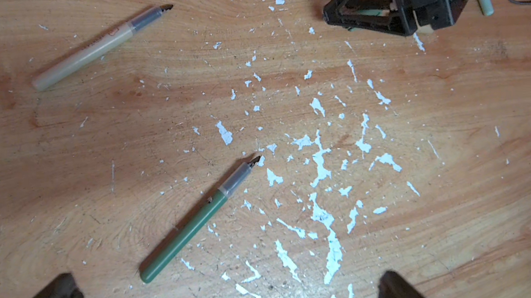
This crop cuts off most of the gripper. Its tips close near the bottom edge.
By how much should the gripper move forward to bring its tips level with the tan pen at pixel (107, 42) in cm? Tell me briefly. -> About 17.1 cm along the axis.
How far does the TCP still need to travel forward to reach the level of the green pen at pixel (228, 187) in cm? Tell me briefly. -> 12.9 cm or so.
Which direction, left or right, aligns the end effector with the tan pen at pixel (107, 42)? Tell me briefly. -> left
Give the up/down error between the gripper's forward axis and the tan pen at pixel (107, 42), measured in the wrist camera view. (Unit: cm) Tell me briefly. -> Shift 2.9 cm up to line up.
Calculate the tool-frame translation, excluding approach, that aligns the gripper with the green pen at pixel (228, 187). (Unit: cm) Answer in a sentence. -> It's 0.4 cm right and 6.9 cm down in the gripper's frame.
